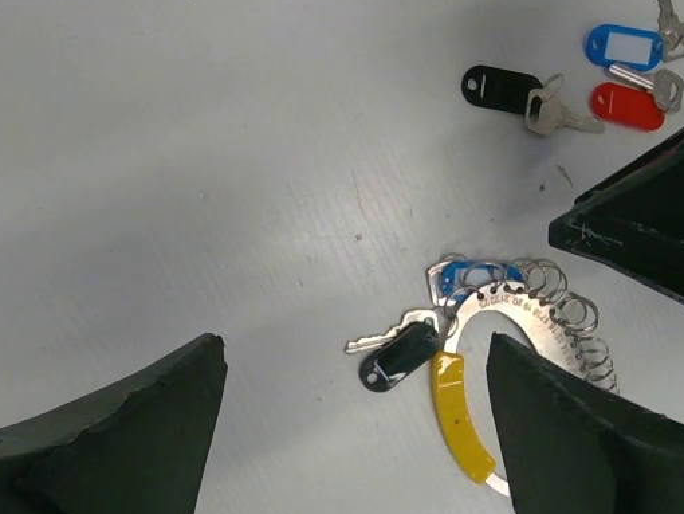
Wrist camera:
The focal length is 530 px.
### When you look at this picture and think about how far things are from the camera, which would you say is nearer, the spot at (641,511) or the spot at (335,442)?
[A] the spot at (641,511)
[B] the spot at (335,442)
A

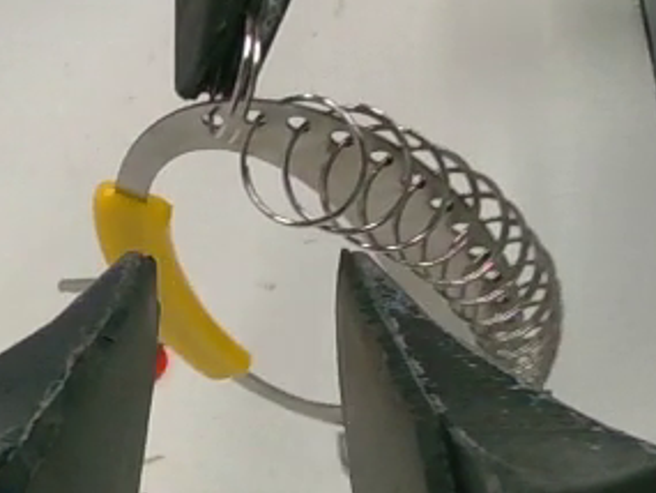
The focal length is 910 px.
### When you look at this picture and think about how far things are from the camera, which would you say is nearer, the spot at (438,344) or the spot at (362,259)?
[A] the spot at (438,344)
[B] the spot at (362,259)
A

